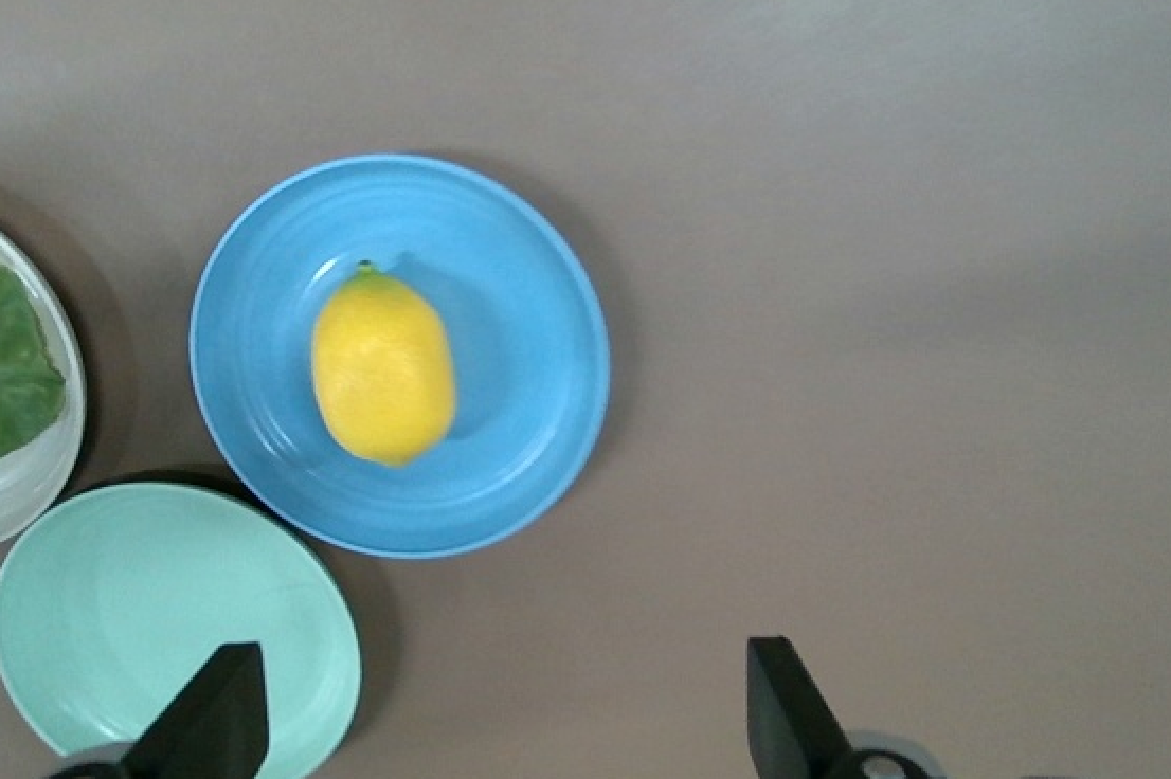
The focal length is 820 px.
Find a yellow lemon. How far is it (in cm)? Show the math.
Location: (386, 367)
Edges: (384, 274), (384, 464)
Size in the image = 464 - 274 = 190 px
True size ≈ 8.3 cm
Distance = focal length × true size / size in the image = 820 × 8.3 / 190 = 35.8 cm
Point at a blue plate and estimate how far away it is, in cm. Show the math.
Location: (538, 265)
Edges: (189, 356), (608, 356)
Size in the image = 608 - 189 = 419 px
True size ≈ 19.4 cm
Distance = focal length × true size / size in the image = 820 × 19.4 / 419 = 38.0 cm
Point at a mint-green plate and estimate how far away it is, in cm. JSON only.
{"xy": [134, 627], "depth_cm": 43.9}
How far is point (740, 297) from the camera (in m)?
0.390
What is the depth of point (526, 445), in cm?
39.8
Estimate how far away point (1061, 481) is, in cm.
40.5
